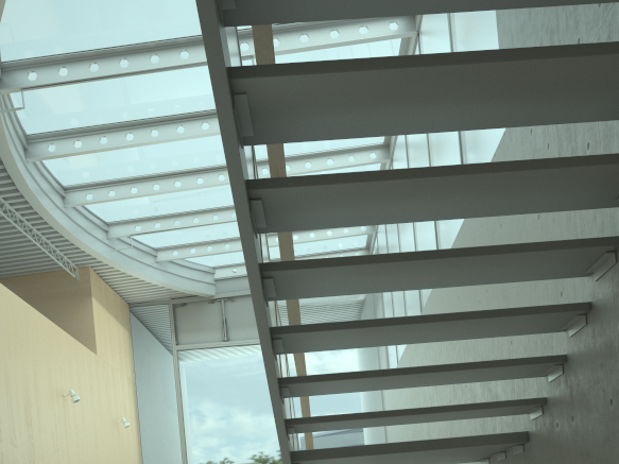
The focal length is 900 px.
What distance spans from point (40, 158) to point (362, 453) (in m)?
7.24

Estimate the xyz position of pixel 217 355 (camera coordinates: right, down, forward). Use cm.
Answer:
(-180, 231, 1768)

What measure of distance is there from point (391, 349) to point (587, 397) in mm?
10885

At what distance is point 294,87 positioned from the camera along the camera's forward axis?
3.10 m

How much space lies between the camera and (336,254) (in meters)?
18.3

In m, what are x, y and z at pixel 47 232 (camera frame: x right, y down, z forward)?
(-3.60, 0.05, 13.25)

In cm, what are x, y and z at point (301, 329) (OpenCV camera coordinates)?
(-4, 44, 427)

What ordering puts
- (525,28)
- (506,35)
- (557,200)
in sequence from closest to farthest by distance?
(557,200) → (525,28) → (506,35)

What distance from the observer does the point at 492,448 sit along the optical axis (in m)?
5.84

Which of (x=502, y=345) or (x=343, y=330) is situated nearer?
(x=343, y=330)

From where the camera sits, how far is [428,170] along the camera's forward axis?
3.45m

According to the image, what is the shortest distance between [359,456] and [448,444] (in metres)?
0.57

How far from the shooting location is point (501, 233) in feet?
20.4

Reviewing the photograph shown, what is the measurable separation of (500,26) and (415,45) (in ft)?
13.8

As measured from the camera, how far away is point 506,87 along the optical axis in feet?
10.5

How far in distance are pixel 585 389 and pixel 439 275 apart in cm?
99

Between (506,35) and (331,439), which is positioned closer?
(506,35)

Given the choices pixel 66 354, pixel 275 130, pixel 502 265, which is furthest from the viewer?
pixel 66 354

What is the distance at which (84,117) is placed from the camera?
1125 centimetres

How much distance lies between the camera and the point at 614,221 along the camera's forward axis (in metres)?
3.98

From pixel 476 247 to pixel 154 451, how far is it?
1434 centimetres

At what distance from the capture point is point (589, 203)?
3839 millimetres

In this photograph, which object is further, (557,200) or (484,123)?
(557,200)
